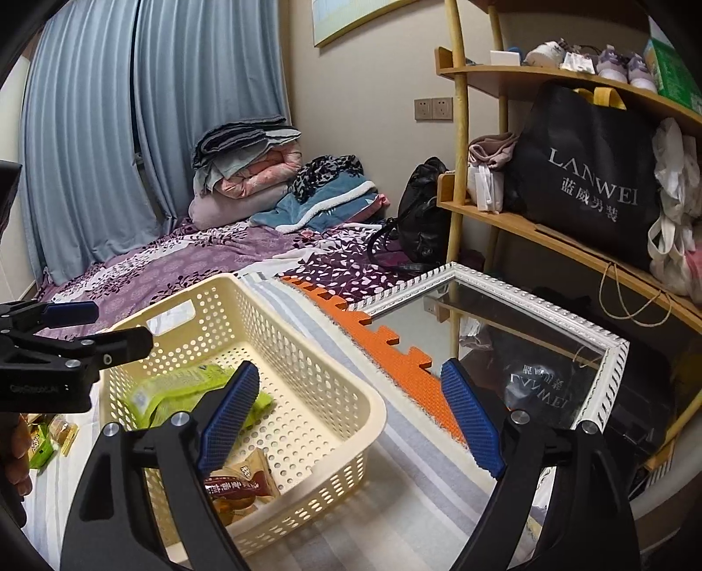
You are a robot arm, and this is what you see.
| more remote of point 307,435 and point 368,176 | point 368,176 |
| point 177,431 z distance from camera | 6cm |
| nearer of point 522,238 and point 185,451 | point 185,451 |
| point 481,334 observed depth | 36cm |
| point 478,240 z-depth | 83cm |
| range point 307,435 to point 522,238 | 78cm |
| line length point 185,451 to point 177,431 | 1cm |
